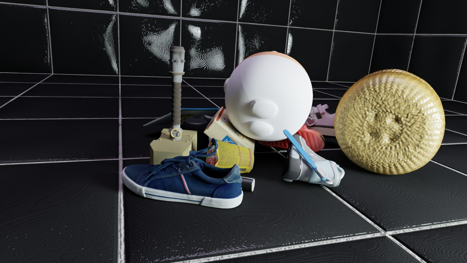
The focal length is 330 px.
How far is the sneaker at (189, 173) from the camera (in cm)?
76.6
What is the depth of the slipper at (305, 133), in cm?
111.7
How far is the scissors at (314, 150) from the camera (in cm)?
116.0
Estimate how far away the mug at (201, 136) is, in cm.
109.6
